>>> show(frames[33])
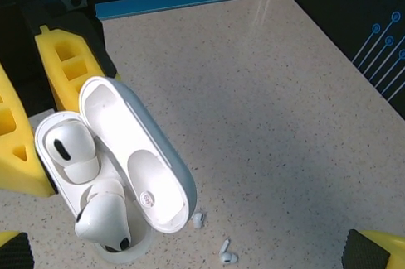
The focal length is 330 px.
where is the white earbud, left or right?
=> left
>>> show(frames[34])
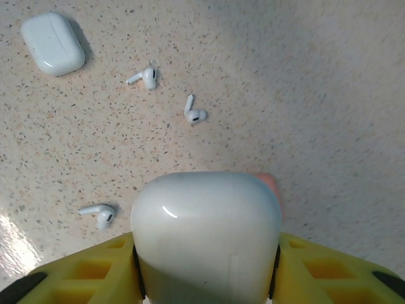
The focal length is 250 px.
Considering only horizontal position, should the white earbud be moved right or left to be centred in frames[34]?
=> right
